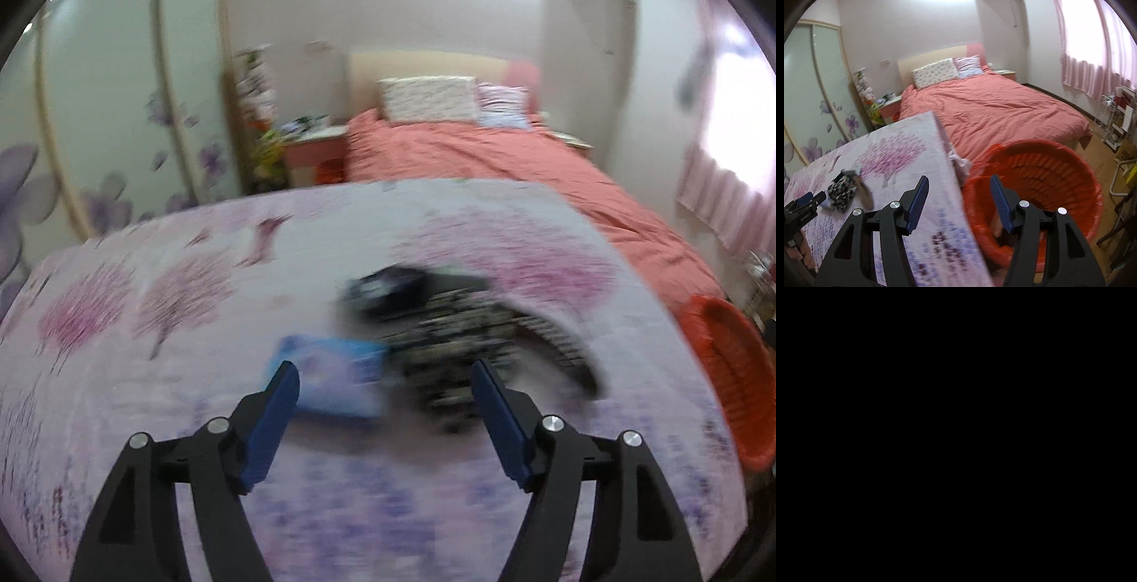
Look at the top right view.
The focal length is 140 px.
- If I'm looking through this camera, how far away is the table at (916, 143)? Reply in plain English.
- Somewhere near 34.0 cm.
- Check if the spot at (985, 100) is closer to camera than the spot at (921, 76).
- yes
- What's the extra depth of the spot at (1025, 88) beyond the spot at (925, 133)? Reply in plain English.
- It's 88.7 cm deeper.
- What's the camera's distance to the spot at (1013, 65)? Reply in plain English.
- Estimated at 233.0 cm.
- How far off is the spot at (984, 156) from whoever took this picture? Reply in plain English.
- 26.3 cm or so.
